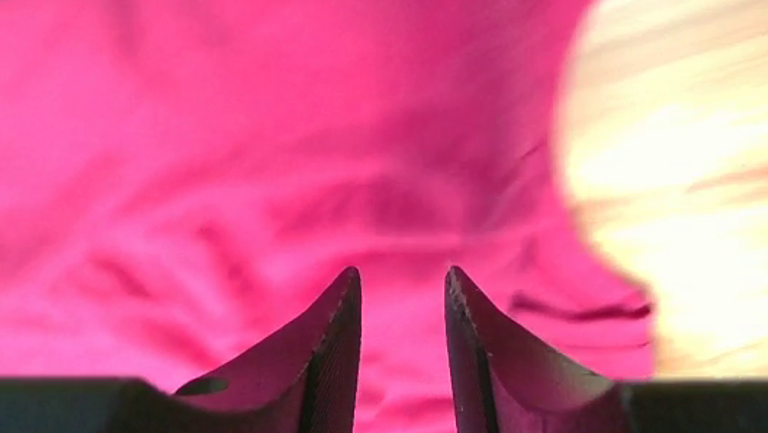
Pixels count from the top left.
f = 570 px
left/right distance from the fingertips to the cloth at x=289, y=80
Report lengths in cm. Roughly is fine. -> Should be 3 cm left.
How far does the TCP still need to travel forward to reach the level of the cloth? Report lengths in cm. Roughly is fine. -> 4 cm ahead.
